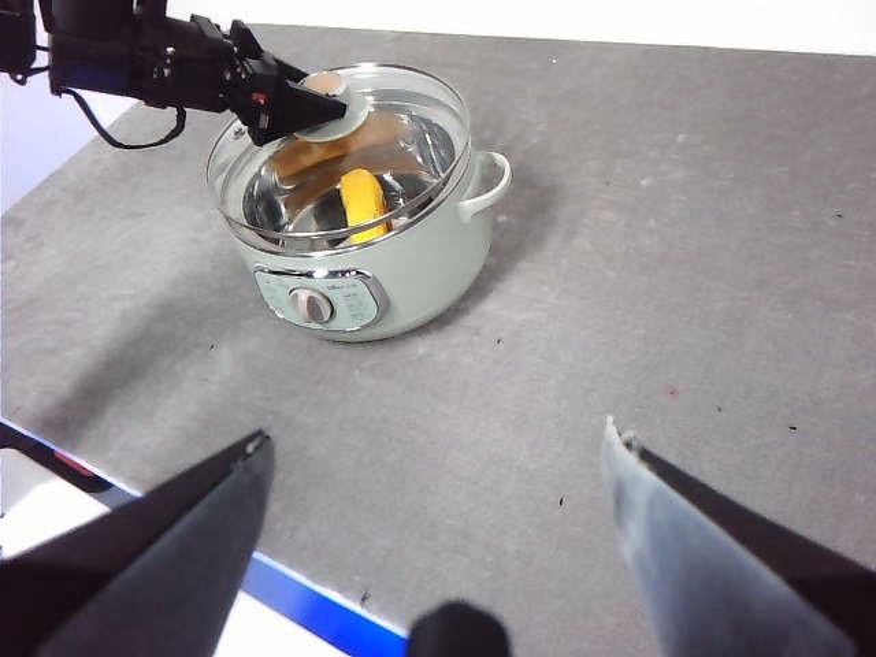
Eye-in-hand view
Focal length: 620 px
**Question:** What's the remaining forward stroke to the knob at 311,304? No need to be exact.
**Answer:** 38 cm

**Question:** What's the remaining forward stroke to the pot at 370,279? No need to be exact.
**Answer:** 38 cm

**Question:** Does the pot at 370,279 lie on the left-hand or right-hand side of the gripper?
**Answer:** left

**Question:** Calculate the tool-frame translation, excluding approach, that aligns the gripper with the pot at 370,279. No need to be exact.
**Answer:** 6 cm to the left / 7 cm down

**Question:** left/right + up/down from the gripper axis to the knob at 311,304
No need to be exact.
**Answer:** 11 cm to the left / 10 cm down

